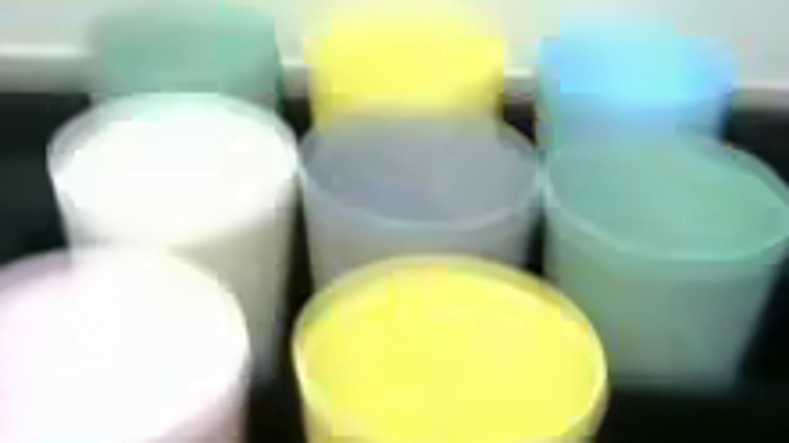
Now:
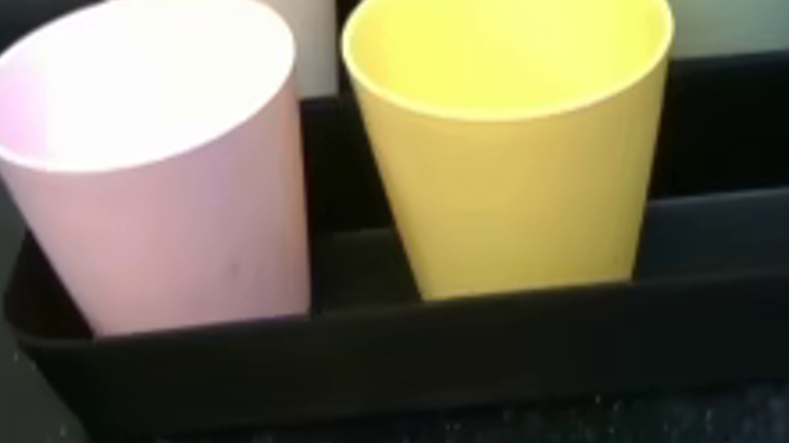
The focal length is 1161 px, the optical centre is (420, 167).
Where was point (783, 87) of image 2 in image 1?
[700, 419]
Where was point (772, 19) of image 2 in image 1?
[695, 345]
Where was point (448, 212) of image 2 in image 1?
out of view
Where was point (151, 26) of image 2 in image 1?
[114, 299]
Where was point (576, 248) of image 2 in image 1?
out of view
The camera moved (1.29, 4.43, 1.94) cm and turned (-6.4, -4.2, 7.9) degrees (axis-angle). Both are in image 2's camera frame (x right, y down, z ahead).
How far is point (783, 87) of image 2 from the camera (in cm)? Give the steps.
Same point in image 1: (700, 419)
Lens distortion: small
Corrected for the turn = (700, 419) rotated by (6.4, 4.2, -7.9) degrees = (810, 243)
Shift in y = 243 - 87 = 156 px
Pixels from centre = 243 - 167 = 76 px
Depth = (focal length * move down - pixels from centre * move ahead) / shift = (1161 * 4.43 - 76 * 1.94) / 156 = (5143.23 - 147.44) / 156 = 4995.79 / 156 = 32.0 cm
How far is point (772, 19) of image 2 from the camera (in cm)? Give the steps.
Same point in image 1: (695, 345)
Lens distortion: small
Corrected for the turn = (695, 345) rotated by (6.4, 4.2, -7.9) degrees = (797, 171)
Shift in y = 171 - 19 = 152 px
Pixels from centre = 171 - 167 = 4 px
Depth = (focal length * move down - pixels from centre * move ahead) / shift = (1161 * 4.43 - 4 * 1.94) / 152 = (5143.23 - 7.76) / 152 = 5135.47 / 152 = 33.8 cm
